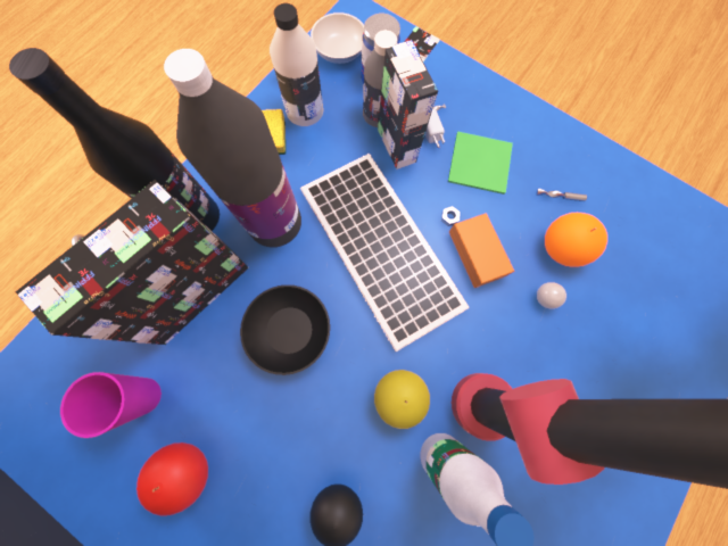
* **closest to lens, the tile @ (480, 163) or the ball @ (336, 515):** ball
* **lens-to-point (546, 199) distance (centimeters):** 59
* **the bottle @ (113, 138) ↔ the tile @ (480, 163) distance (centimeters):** 52
